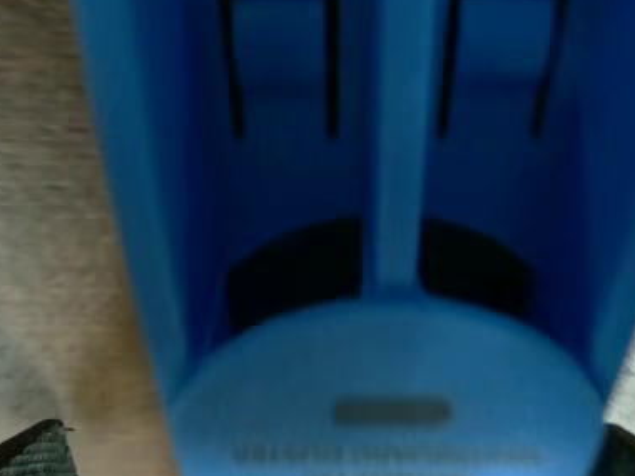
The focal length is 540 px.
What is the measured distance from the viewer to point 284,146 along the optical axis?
0.218 feet

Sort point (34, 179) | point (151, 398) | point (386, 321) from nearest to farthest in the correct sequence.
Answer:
point (386, 321), point (34, 179), point (151, 398)

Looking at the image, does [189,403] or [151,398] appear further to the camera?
[151,398]

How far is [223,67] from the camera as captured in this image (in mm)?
63

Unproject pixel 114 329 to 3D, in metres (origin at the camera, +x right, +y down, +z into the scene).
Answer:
(-0.033, 0.015, 0.090)

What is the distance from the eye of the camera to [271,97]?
0.06 m

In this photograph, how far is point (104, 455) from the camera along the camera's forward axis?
10.6 centimetres

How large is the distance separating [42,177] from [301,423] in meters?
0.05

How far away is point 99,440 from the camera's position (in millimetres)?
104

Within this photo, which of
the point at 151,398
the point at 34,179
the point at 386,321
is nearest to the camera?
the point at 386,321

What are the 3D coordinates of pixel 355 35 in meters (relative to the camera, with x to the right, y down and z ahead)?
(0.004, -0.023, 0.061)

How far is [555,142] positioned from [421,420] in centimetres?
3.6

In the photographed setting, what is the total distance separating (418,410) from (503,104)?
0.120ft

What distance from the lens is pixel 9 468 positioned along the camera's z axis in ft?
0.25

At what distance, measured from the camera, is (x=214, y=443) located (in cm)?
6.3

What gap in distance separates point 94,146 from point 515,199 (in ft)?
0.18

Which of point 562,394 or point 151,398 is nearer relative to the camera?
point 562,394

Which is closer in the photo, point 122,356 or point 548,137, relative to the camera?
point 548,137

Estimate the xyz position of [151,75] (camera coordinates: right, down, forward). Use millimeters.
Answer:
(-15, -14, 49)

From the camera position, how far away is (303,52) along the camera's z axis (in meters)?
0.06

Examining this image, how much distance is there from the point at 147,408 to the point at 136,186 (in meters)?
0.06

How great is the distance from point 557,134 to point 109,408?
0.09m

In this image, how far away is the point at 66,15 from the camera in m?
0.07
